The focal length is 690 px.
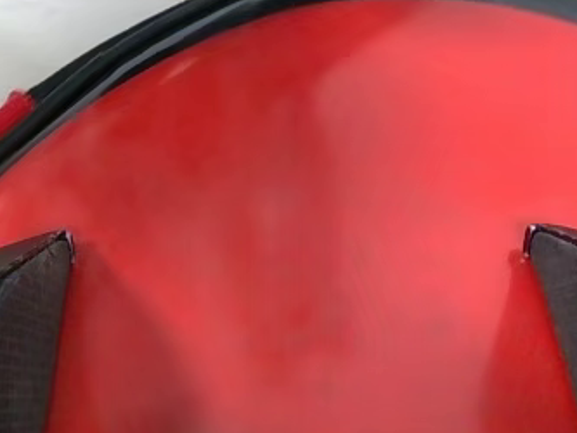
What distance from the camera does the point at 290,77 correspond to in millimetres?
116

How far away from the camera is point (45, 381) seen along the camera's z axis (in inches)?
3.50

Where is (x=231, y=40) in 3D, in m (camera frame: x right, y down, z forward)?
(-0.010, -0.030, 0.117)

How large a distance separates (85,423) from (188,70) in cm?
5.8

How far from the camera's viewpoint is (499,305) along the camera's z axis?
0.338 ft

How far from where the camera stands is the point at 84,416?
92 millimetres

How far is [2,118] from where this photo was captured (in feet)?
0.354

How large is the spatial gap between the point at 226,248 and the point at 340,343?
0.022m

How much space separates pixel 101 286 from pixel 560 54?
91mm

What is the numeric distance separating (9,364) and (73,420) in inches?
0.78

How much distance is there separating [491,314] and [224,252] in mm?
40

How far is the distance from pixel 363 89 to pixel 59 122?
5.1 centimetres

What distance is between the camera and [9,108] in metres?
0.109

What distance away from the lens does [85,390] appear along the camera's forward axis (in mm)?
93

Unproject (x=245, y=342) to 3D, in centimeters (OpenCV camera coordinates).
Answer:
(-0.6, 1.8, 9.8)

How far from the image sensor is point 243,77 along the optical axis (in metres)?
0.115

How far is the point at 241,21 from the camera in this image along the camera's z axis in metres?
0.120

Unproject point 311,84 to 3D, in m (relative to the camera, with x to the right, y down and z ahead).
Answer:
(0.004, -0.022, 0.116)
